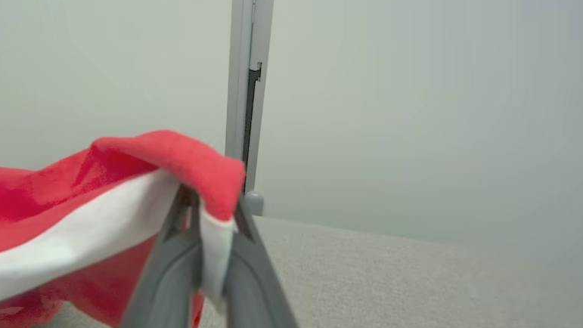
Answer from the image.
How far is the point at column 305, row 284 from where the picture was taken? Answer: The camera is 35.9 cm from the point at column 305, row 284.
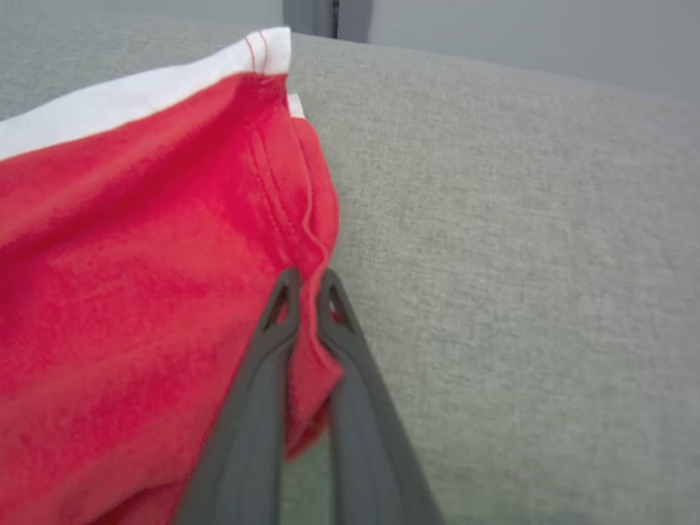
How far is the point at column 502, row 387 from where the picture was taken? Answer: The camera is 11.5 cm from the point at column 502, row 387.
